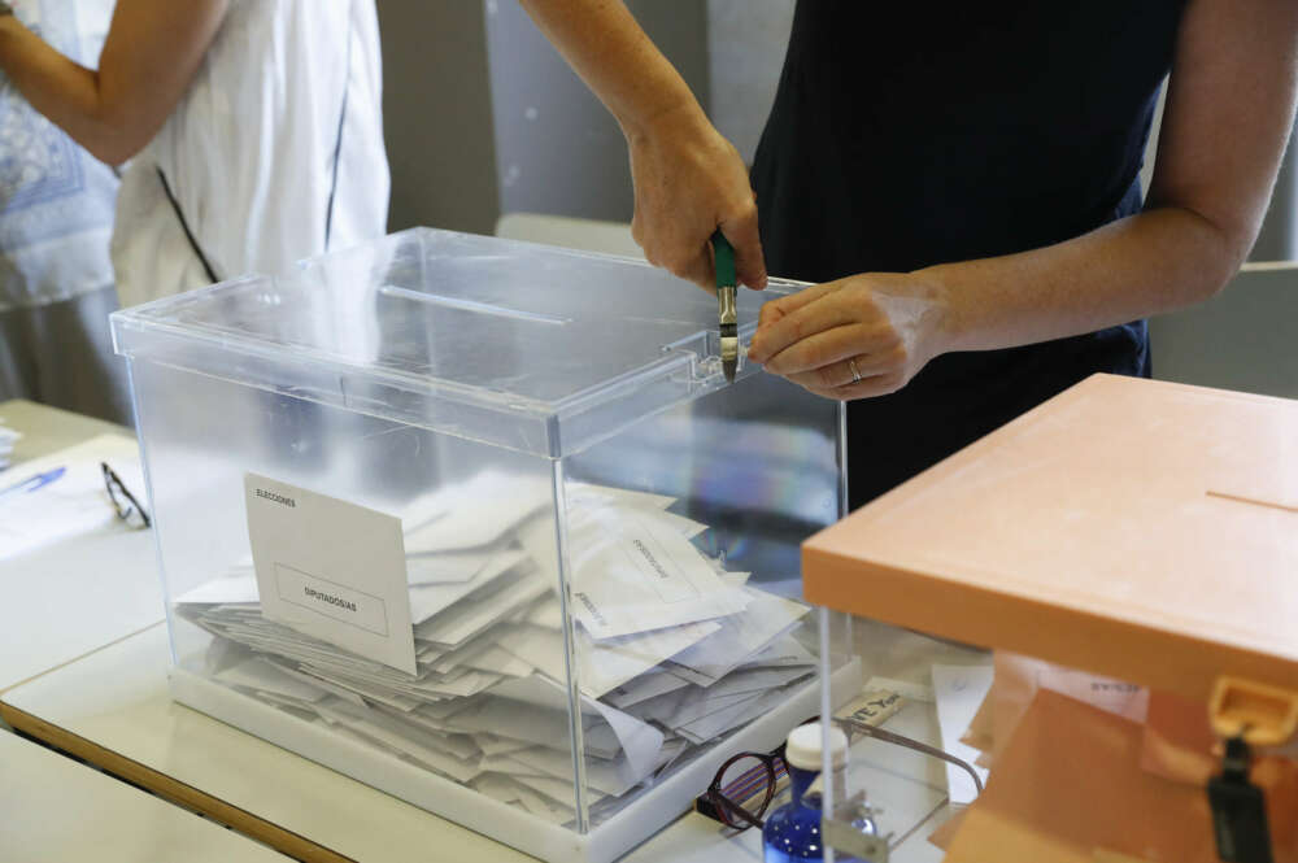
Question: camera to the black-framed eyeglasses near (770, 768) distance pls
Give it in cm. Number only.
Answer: 159.3

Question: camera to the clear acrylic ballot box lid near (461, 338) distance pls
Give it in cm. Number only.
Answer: 167.6

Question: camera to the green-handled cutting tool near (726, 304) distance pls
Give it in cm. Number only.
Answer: 162.4

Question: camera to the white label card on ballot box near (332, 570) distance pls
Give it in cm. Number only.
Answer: 161.3

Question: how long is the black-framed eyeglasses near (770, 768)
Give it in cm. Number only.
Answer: 21.3

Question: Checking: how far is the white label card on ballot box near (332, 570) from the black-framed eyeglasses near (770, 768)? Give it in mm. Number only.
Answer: 376

